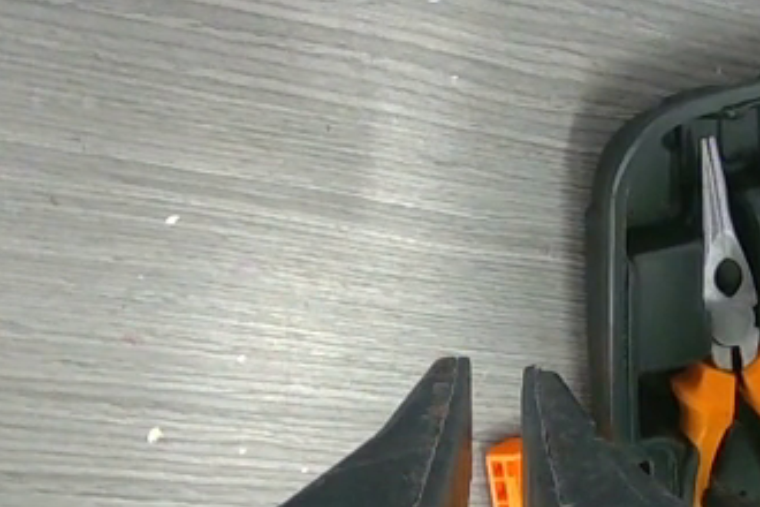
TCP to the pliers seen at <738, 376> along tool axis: 78 millimeters
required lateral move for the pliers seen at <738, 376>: right
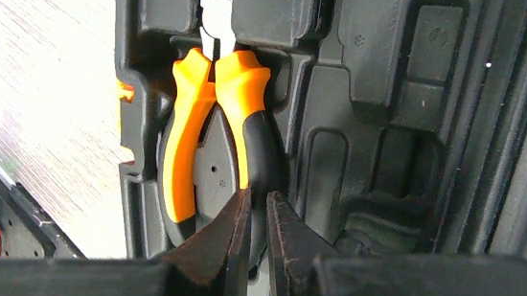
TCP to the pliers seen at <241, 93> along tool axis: 29 millimeters
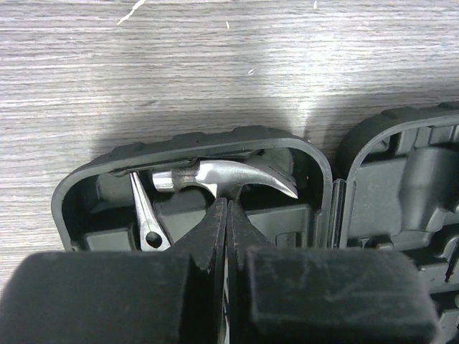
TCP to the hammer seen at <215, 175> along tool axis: 7 millimeters
